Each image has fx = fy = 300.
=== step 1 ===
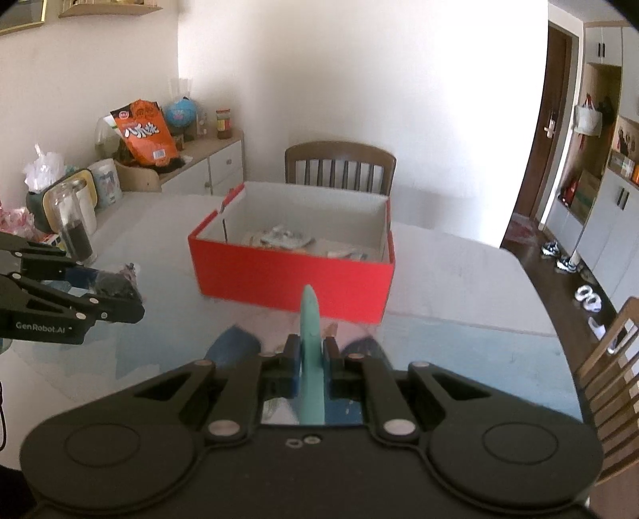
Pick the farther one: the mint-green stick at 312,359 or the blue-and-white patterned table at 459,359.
The blue-and-white patterned table
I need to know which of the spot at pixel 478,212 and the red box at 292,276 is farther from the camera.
The spot at pixel 478,212
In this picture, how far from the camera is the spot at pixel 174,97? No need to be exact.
1.11 m
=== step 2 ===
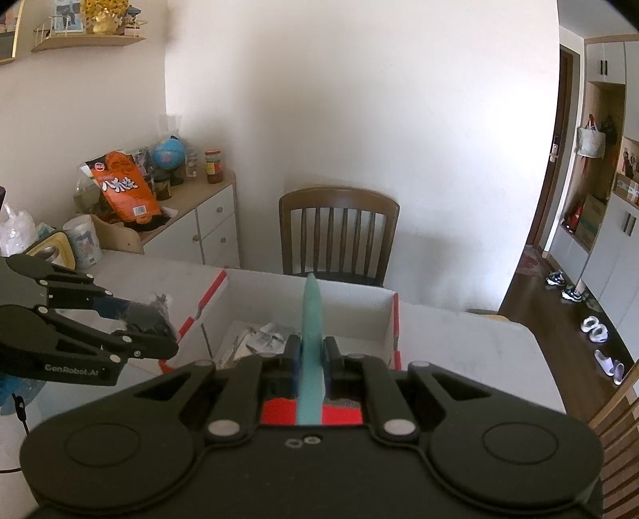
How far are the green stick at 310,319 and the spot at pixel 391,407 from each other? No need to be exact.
0.08 m
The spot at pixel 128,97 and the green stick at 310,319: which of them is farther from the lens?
The spot at pixel 128,97
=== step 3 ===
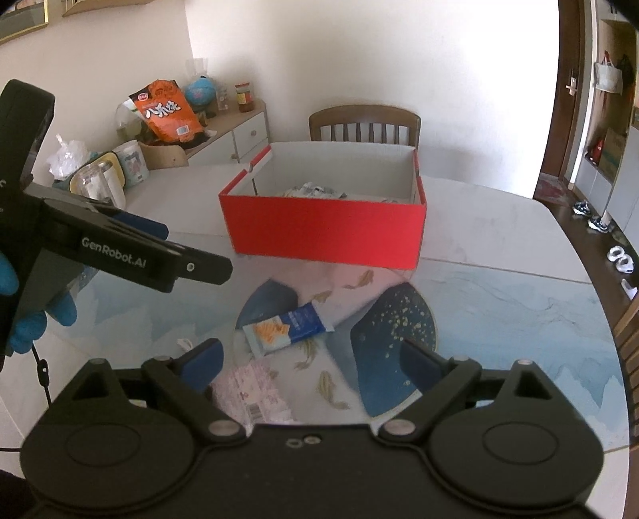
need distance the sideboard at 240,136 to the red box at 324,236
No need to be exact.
0.87 m
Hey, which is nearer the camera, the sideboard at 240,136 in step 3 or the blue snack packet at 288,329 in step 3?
The blue snack packet
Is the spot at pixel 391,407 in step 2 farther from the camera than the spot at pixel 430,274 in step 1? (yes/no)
No
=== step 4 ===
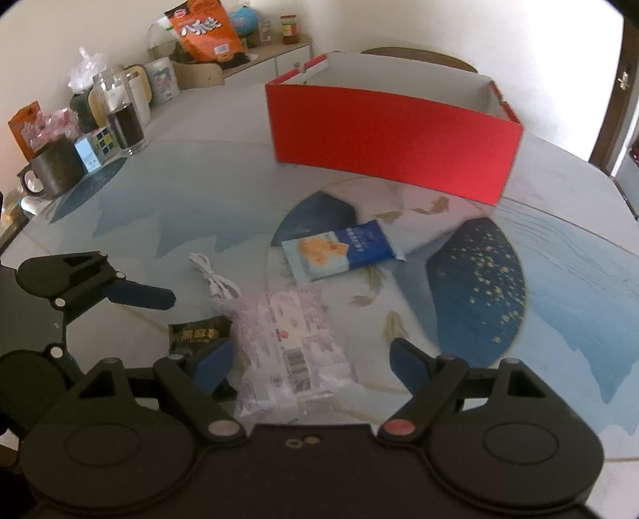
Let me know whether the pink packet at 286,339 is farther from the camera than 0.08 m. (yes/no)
Yes
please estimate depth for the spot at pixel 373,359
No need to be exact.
0.20 m
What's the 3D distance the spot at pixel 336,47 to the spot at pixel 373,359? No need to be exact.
1.26 m
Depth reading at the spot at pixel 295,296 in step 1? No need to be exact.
0.41 m
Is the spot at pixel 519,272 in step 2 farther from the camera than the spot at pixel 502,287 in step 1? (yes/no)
Yes
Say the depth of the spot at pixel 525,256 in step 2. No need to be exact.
2.32 m
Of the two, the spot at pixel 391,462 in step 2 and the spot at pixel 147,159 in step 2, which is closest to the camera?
The spot at pixel 391,462 in step 2
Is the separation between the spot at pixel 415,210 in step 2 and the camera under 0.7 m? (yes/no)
No
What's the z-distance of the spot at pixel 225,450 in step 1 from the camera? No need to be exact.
0.05 m
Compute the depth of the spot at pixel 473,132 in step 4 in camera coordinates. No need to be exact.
0.24 m
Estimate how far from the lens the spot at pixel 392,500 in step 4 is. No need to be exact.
0.04 m
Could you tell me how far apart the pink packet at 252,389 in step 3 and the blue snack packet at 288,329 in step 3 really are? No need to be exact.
0.09 m
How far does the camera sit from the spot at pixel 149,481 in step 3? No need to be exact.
0.04 m
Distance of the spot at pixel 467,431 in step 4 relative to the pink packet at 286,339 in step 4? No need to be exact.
0.13 m
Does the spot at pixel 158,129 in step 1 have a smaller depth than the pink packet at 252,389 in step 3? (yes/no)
No
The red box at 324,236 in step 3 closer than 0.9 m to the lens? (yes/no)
Yes
